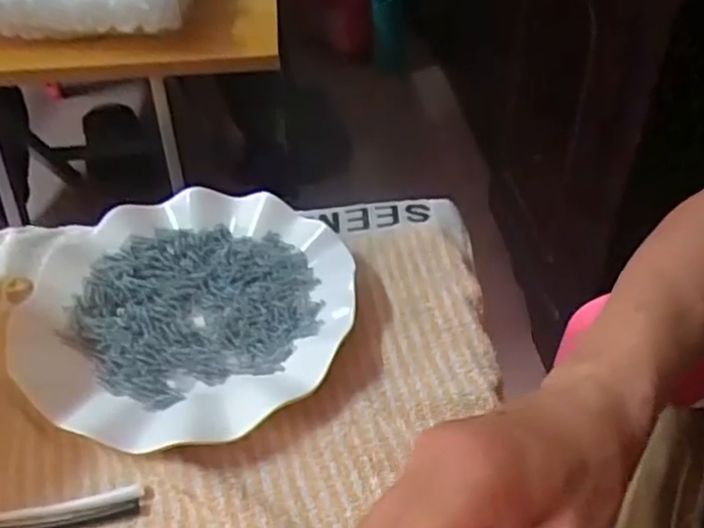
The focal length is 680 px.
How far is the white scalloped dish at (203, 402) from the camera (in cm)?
40.0
